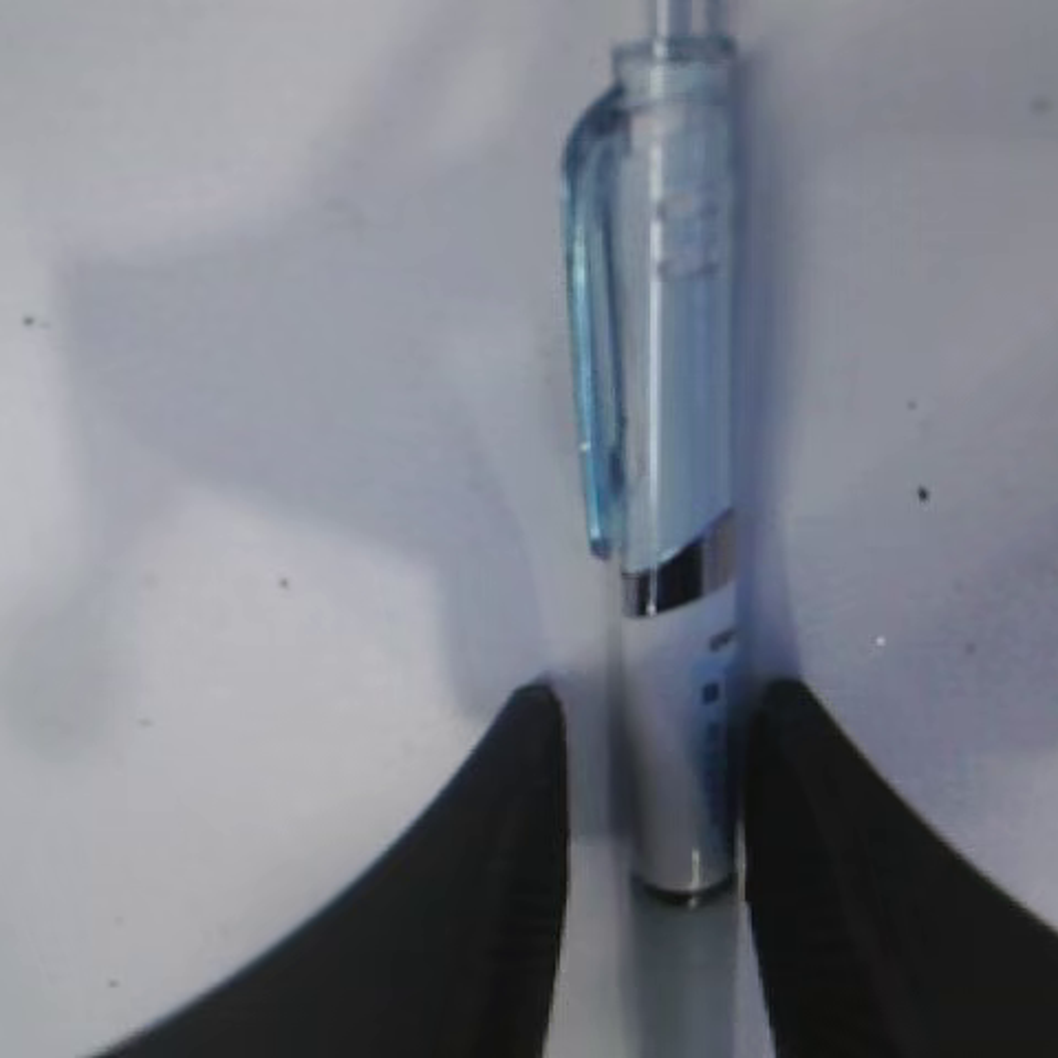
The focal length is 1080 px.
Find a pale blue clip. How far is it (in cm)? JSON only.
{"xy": [594, 331], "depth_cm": 10.0}
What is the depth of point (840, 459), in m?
0.109
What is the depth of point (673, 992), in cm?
12.0
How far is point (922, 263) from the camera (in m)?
0.102
